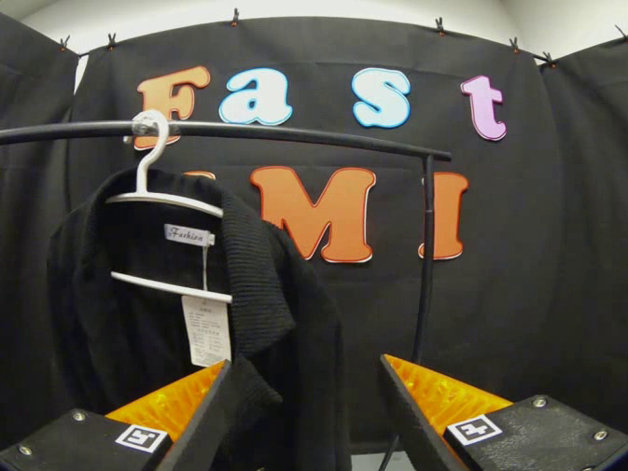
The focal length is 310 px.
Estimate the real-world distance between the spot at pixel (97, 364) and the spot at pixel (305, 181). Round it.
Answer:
The vector from the spot at pixel (97, 364) to the spot at pixel (305, 181) has a length of 78 cm.
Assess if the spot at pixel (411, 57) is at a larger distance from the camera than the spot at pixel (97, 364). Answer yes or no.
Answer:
yes
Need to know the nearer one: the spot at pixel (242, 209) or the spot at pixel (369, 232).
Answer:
In the comparison between the spot at pixel (242, 209) and the spot at pixel (369, 232), the closer to the camera is the spot at pixel (242, 209).
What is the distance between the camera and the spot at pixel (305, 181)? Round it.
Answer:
The distance from the camera to the spot at pixel (305, 181) is 90 cm.
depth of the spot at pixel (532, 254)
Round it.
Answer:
From where the picture was taken, the spot at pixel (532, 254) is about 95 cm away.
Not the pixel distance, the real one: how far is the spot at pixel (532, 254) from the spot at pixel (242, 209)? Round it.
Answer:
The segment joining the spot at pixel (532, 254) and the spot at pixel (242, 209) has a length of 117 cm.
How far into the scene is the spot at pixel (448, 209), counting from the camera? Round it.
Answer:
Seen from the camera, the spot at pixel (448, 209) lies at a depth of 93 cm.
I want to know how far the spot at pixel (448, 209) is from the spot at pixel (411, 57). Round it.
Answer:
As the crow flies, the spot at pixel (448, 209) to the spot at pixel (411, 57) is 65 cm.
